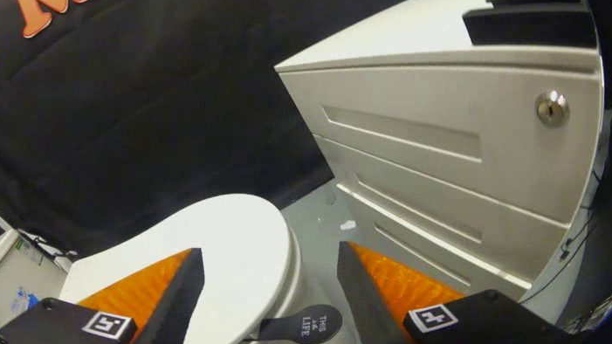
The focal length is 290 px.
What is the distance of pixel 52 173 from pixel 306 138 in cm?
115.4

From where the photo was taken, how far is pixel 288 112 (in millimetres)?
1146

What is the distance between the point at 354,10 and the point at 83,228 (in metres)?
1.685

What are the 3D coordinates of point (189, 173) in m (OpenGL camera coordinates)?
(-0.485, -0.014, -1.124)

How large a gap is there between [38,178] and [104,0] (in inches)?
35.79

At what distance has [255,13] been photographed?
2.824 feet

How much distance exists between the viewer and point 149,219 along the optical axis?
1171 mm

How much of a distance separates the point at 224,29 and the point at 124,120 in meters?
0.537

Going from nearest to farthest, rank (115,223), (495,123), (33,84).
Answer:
(495,123)
(33,84)
(115,223)

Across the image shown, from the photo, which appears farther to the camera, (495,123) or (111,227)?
(111,227)

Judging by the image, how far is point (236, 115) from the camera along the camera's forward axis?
3.499 ft

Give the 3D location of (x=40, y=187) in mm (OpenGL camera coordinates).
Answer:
(-1175, -130, -874)

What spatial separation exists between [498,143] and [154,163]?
113.7cm

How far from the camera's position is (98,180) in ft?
3.166

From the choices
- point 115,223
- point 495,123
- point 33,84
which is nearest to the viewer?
point 495,123

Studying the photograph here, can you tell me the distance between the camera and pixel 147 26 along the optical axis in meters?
0.734

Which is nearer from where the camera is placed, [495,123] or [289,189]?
[495,123]

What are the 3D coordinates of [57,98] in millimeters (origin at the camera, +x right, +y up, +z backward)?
(-884, 277, -702)

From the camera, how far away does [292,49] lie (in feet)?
3.252

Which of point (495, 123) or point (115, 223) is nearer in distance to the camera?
point (495, 123)

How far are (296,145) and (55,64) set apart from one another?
3.494 ft

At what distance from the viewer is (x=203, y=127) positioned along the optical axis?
1.037 meters

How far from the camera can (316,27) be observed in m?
0.966
